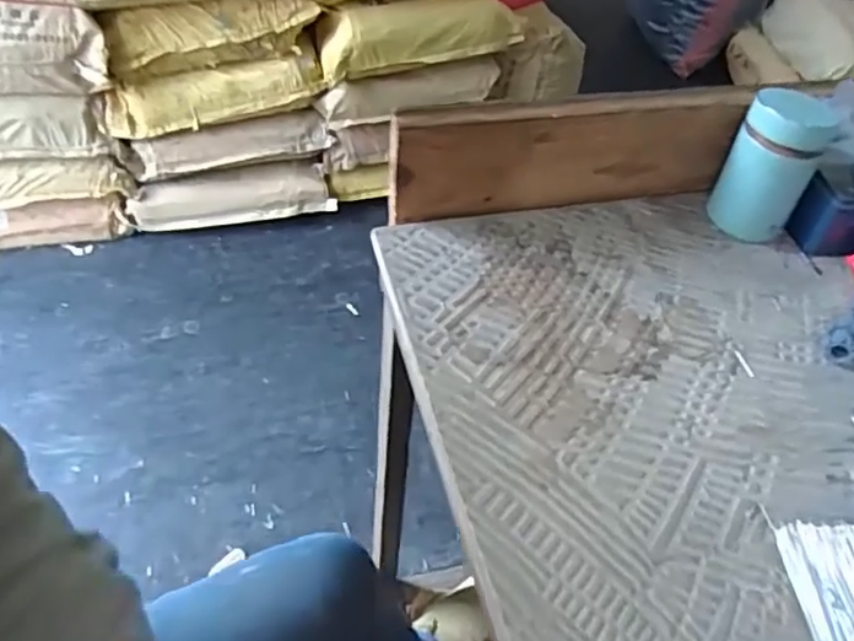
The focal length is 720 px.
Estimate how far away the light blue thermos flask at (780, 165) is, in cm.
59.4
